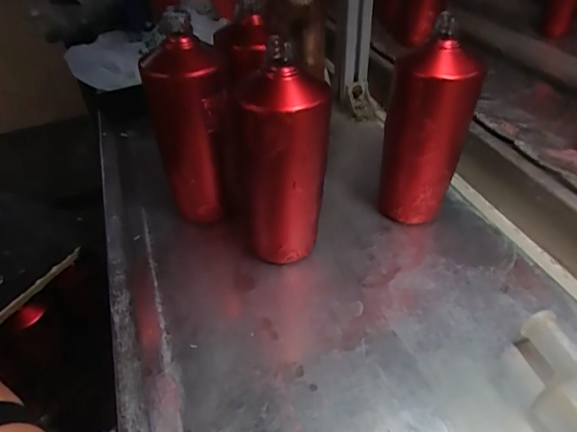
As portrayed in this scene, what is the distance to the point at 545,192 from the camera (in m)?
0.499

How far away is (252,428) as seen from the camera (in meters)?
0.331

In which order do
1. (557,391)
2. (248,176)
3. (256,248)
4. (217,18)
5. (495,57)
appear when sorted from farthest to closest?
(217,18) > (495,57) > (256,248) > (248,176) > (557,391)

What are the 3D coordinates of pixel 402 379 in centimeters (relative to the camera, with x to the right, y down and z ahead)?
(9.6, 13.7, 36.3)

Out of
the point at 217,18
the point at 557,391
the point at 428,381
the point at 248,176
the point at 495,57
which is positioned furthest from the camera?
the point at 217,18

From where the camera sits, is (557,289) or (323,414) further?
(557,289)

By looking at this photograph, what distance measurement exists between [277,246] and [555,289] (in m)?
0.283

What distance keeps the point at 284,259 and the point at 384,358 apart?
144 mm

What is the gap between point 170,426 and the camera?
32.8 centimetres

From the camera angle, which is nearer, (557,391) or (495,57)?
(557,391)

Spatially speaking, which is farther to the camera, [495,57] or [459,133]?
[495,57]

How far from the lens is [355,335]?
1.294 ft

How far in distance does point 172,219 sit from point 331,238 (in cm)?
19.7

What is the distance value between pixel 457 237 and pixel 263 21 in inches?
13.67

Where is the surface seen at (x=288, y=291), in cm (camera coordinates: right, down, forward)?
(0.0, 7.5, 43.4)

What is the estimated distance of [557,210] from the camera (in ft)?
1.594

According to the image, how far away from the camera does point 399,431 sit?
332mm

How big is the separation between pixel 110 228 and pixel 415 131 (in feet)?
1.138

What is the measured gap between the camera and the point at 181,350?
1.260ft

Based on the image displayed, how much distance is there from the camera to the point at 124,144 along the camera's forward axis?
669 millimetres

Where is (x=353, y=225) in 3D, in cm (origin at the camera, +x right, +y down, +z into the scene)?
(7.7, 1.2, 50.6)

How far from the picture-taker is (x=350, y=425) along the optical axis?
33.2cm

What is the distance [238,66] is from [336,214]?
0.203 m
